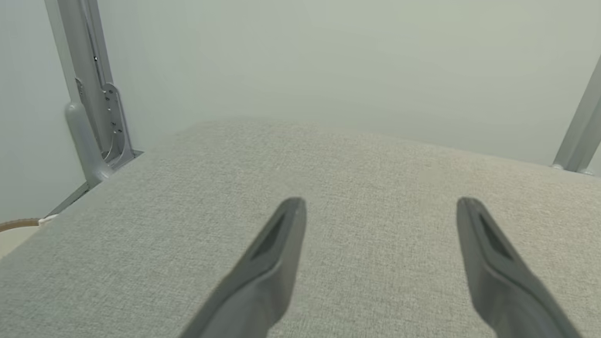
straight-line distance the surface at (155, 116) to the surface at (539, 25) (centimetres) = 81.8
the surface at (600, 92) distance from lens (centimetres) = 62.0
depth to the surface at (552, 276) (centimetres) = 25.8
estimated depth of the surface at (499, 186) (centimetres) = 36.9
